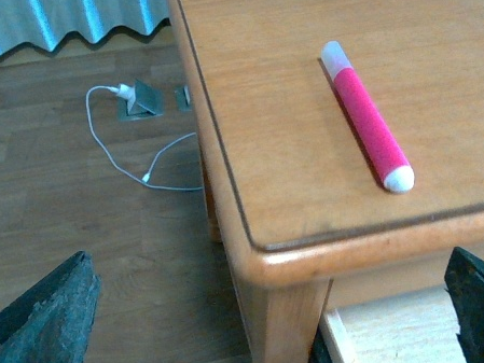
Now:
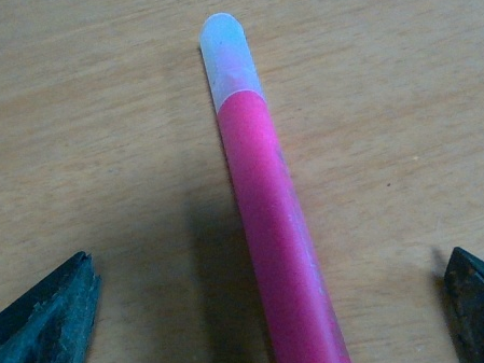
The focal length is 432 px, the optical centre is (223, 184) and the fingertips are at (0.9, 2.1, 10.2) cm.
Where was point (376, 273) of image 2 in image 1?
[408, 137]
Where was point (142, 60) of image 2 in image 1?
[289, 61]
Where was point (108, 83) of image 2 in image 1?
[273, 68]
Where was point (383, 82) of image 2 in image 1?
[410, 77]
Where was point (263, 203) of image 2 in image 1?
[359, 101]
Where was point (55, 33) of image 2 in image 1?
[241, 48]
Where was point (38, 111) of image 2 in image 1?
[240, 76]
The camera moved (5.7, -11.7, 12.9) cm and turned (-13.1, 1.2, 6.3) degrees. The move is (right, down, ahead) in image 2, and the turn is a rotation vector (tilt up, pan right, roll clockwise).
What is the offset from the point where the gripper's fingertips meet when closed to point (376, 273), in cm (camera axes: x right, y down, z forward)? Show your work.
Same point in image 1: (408, 137)
Lens distortion: small
Corrected for the turn = (408, 137) rotated by (13.1, -1.2, -6.3) degrees = (396, 13)
Parallax in y = 13 - 273 = -260 px
Pixels from centre = 13 - 184 = -171 px
Depth = (focal length · move down - pixels from centre · move ahead) / parallax = (432 · (-11.7) - (-171) · 12.9) / (-260) = (-5054.4 - (-2205.9)) / (-260) = -2848.5 / (-260) = 11.0 cm
Right of the camera = (x - centre x) · depth / focal length = (376 - 223) · 11.0 / 432 = 3.9 cm
Down from the camera = (y - centre y) · depth / focal length = (273 - 184) · 11.0 / 432 = 2.3 cm
Offset = (right, down, depth) - fingertips = (3.9, 2.3, 11.0) - (0.9, 2.1, 10.2) = (3.0, 0.2, 0.8) cm
Would closing now pinch that exact spot? maybe
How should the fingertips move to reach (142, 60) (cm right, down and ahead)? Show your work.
Same point in image 1: (289, 61)
Lens distortion: small
Corrected for the turn = (289, 61) rotated by (13.1, -1.2, -6.3) degrees = (265, -62)
Parallax in x = 265 - 142 = 123 px
Pixels from centre = 265 - 223 = 42 px
Depth = (focal length · move right - pixels from centre · move ahead) / parallax = (432 · 5.7 - 42 · 12.9) / 123 = (2462.4 - 541.8) / 123 = 1920.6 / 123 = 15.6 cm
Right of the camera = (x - centre x) · depth / focal length = (142 - 223) · 15.6 / 432 = -2.9 cm
Down from the camera = (y - centre y) · depth / focal length = (60 - 184) · 15.6 / 432 = -4.5 cm
Offset = (right, down, depth) - fingertips = (-2.9, -4.5, 15.6) - (0.9, 2.1, 10.2) = (-3.8, -6.6, 5.4) cm
Would closing now pinch that exact spot? no
